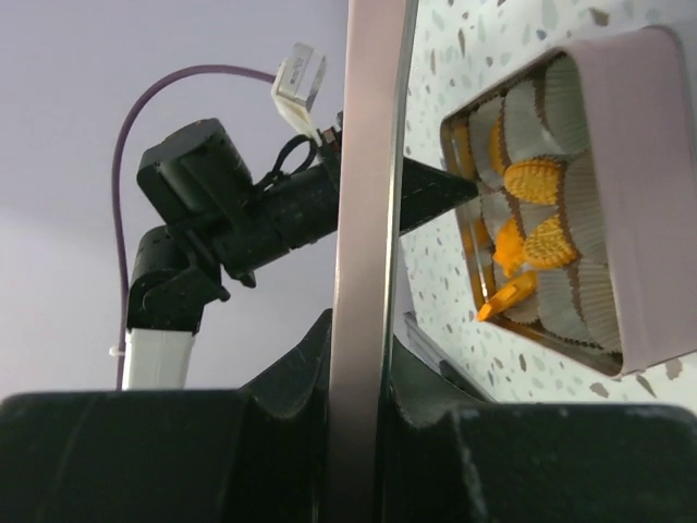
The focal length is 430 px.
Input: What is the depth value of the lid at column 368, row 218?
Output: 77 millimeters
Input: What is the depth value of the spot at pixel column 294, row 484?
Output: 61 millimeters
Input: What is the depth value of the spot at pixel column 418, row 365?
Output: 94 millimeters
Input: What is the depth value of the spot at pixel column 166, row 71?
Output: 709 millimeters
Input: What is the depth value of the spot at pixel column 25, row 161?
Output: 686 millimeters
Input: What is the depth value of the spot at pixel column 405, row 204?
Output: 325 millimeters
